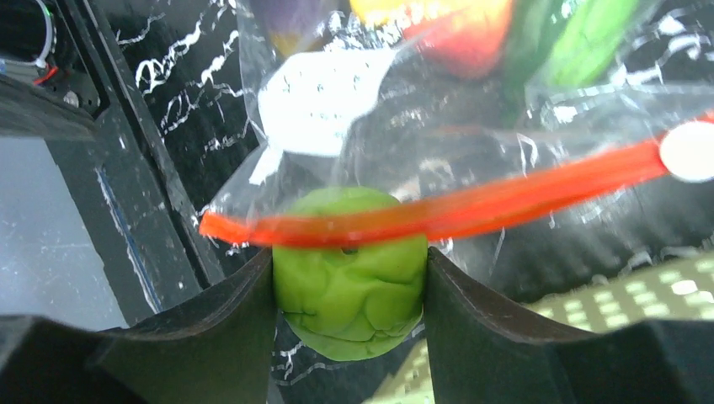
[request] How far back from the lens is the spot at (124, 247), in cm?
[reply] 36.8
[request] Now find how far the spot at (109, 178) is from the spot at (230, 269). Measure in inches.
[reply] 6.6
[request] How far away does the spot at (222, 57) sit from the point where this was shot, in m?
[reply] 0.288
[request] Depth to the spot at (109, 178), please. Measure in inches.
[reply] 14.3
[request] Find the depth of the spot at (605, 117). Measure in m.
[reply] 0.194
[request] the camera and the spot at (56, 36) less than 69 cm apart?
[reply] Yes
